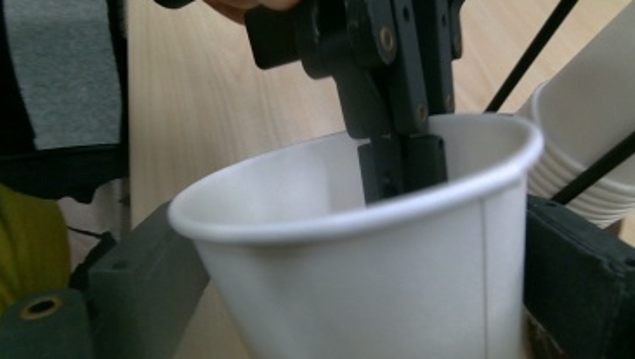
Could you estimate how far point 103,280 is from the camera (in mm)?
61

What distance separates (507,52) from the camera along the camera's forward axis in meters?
0.32

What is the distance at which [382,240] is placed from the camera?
48mm

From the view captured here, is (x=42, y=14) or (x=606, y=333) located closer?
(x=606, y=333)

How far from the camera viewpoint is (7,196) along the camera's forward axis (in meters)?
0.26

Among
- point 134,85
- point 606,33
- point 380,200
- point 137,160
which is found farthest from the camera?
point 134,85

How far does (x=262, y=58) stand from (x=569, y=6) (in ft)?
0.47

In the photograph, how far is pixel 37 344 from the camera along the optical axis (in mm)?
51

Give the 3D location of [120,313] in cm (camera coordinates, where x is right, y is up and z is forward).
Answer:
(-3.2, -2.2, 6.0)

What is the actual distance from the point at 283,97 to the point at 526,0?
0.969 feet

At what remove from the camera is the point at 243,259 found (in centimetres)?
5.4

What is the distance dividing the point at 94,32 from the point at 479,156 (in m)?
1.55

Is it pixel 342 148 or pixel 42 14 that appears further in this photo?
pixel 42 14

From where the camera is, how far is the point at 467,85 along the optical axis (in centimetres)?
29.1

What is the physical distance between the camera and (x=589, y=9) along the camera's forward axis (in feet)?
1.28

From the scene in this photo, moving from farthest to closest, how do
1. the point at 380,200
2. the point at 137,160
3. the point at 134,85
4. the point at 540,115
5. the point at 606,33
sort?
the point at 134,85, the point at 137,160, the point at 540,115, the point at 606,33, the point at 380,200

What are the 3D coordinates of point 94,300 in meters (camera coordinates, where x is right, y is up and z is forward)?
(-0.036, -0.020, 0.061)

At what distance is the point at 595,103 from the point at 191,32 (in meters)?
0.26

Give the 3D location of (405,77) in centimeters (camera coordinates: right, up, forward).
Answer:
(2.0, 2.3, 8.6)

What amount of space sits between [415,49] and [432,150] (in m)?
0.03

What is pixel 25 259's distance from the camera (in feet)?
0.74

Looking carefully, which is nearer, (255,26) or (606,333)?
(606,333)

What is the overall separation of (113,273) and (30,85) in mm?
1394
